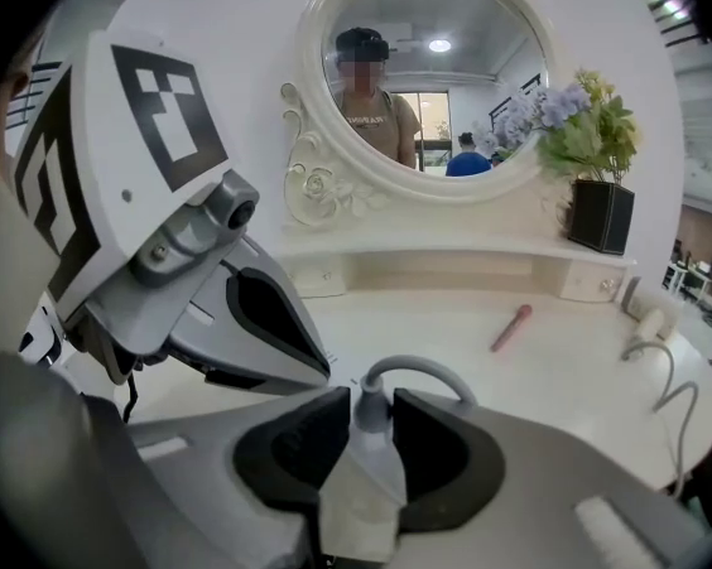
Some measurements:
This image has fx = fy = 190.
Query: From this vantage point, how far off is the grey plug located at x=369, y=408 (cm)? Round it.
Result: 11 centimeters
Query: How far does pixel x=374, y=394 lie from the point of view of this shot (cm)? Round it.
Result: 10 centimeters
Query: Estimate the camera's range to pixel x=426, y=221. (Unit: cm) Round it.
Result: 34 centimeters
